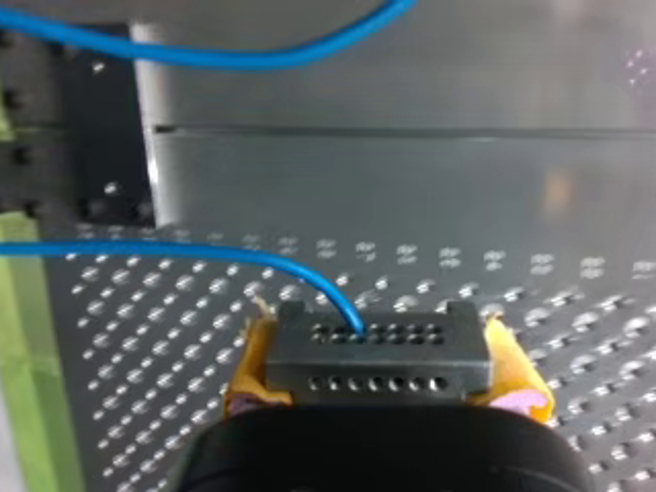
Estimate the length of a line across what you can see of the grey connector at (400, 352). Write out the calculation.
True span ≈ 4.1 cm
Edge pixels: (267, 352), (488, 352)
Span in the image = 488 - 267 = 221 px
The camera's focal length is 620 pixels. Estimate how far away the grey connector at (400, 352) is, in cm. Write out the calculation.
Depth = focal length × true span / span in the image = 620 × 4.1 / 221 = 11.5 cm
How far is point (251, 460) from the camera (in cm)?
7.7
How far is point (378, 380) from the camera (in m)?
0.114
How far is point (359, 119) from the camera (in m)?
0.273
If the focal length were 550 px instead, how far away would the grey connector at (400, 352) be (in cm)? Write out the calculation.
Depth = focal length × true span / span in the image = 550 × 4.1 / 221 = 10.2 cm
